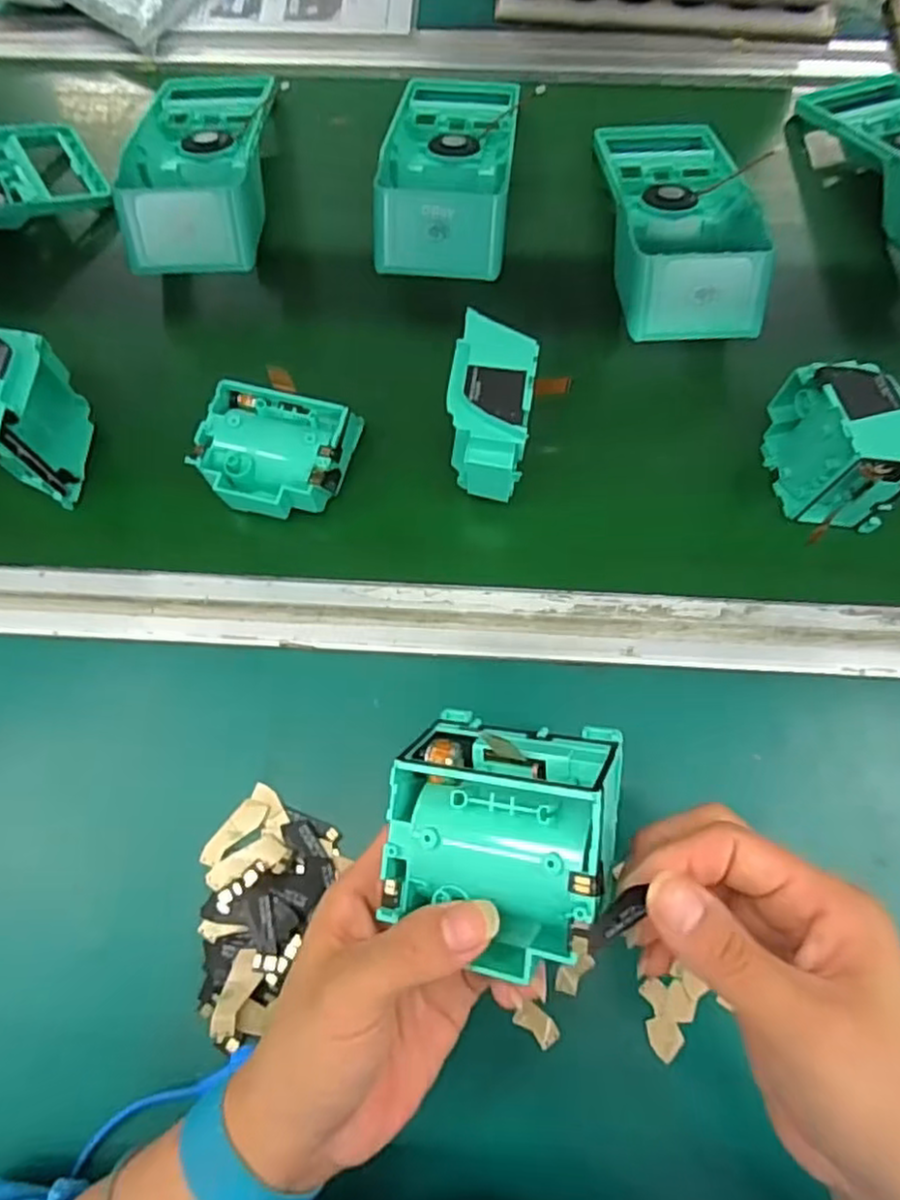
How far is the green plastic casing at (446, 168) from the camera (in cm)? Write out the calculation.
Endpoints: (449, 80), (449, 279)
Real span: about 13.1 cm
Span in the image = 279 - 80 = 199 px
Focal length: about 700 px
Distance = focal length * real span / span in the image = 700 * 13.1 / 199 = 46.1 cm
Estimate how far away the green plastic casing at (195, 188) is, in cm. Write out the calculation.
Endpoints: (195, 76), (195, 274)
Real span: about 13.2 cm
Span in the image = 274 - 76 = 198 px
Distance = focal length * real span / span in the image = 700 * 13.2 / 198 = 46.7 cm
